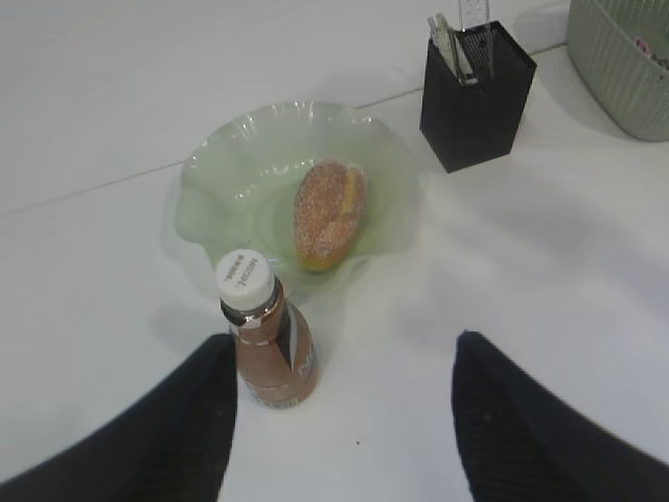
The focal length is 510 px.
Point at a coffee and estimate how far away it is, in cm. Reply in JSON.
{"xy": [263, 334], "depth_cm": 30.8}
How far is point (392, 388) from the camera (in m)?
0.401
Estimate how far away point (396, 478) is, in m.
0.366
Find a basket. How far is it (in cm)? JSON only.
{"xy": [617, 63], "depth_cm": 50.4}
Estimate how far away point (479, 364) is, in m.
0.101
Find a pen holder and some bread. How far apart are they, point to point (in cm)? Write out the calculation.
Pen holder: pixel (476, 100), depth ≈ 45.5 cm
Bread: pixel (328, 212), depth ≈ 43.1 cm
Gap in the image plane ≈ 16.3 cm
Depth gap = 45.5 - 43.1 = 2.4 cm
Straight-line distance = sqrt(gap in the image plane^2 + depth gap^2) = sqrt(16.3^2 + 2.4^2) = 16.5 cm
